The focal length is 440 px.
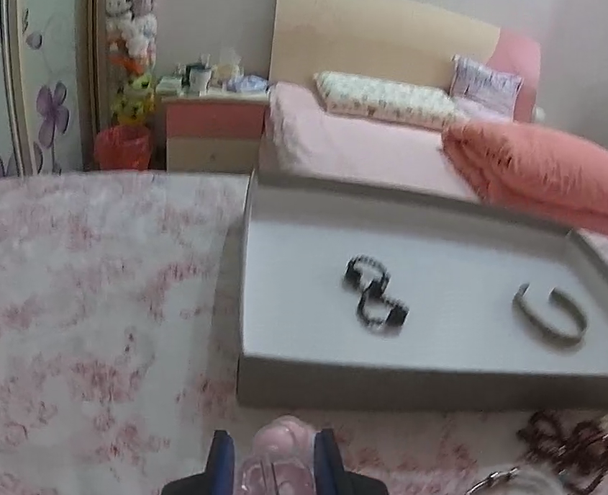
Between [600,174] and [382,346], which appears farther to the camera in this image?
[600,174]

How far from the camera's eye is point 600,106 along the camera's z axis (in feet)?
7.797

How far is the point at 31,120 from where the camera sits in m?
1.337

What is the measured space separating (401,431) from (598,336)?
0.219 metres

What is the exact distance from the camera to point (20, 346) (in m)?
0.209

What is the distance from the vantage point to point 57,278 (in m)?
0.264

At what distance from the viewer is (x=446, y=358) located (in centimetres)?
25.1

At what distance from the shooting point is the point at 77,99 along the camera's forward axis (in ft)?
5.915

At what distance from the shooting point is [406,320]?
0.275 meters

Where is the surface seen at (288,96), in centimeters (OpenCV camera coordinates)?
(-6.0, -69.4, 193.9)

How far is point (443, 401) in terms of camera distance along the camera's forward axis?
0.209 m

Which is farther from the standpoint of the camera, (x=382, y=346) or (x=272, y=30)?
(x=272, y=30)

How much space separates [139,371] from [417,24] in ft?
7.543

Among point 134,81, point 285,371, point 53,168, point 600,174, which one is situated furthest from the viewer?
point 134,81

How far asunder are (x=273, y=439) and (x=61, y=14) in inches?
77.47

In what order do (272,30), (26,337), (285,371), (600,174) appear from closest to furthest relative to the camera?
(285,371), (26,337), (600,174), (272,30)

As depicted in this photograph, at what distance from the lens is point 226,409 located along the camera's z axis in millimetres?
199

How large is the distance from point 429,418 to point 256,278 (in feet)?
0.459

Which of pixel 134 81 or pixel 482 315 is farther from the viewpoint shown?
pixel 134 81

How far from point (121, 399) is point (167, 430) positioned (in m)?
0.030

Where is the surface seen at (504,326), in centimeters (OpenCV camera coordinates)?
(14.3, 5.0, 28.8)

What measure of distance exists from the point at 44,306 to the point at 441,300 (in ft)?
0.872

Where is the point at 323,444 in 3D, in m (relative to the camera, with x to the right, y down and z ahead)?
(0.005, 0.048, 0.101)
